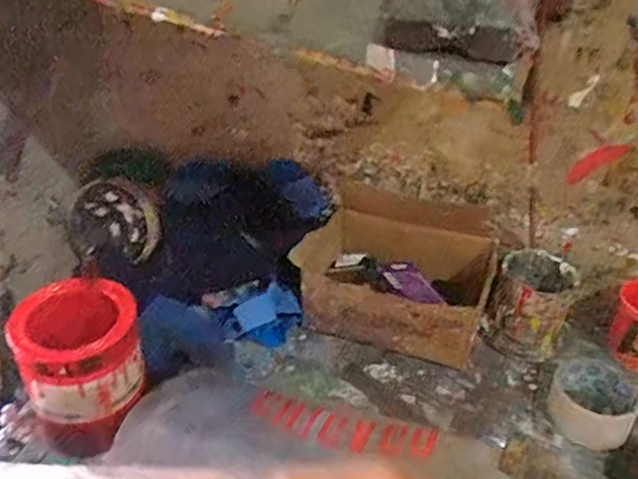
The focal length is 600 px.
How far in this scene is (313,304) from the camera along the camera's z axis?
70.6 cm

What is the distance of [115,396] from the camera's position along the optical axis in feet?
1.851

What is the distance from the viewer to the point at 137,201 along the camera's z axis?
2.573 ft

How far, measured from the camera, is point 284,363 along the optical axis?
687 mm

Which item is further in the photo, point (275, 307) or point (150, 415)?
point (275, 307)

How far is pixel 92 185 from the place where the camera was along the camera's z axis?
0.790 meters

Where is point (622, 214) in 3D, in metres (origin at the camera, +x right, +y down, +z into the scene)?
(0.338, -0.027, 0.665)

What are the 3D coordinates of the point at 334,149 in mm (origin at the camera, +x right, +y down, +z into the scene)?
(20, -116, 769)

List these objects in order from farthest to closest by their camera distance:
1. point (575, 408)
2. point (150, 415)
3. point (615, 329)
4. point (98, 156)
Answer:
1. point (98, 156)
2. point (615, 329)
3. point (575, 408)
4. point (150, 415)

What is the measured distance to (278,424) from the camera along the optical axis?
0.534m

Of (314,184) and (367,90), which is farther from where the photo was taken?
(314,184)

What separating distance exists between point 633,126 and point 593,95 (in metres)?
0.053

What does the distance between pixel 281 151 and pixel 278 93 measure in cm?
8.5

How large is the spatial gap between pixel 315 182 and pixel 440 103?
24.8 centimetres

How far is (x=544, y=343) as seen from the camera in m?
0.686

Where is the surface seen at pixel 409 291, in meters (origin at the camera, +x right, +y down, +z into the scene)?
(0.110, 0.063, 0.725)

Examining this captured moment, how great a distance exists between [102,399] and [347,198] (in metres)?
0.401

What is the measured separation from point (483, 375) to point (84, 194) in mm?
557

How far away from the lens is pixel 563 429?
0.612 metres

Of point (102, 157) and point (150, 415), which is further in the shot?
point (102, 157)

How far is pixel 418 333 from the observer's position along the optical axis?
668 millimetres

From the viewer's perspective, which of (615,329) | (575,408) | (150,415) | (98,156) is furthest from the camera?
(98,156)

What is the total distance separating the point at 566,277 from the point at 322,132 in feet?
1.121
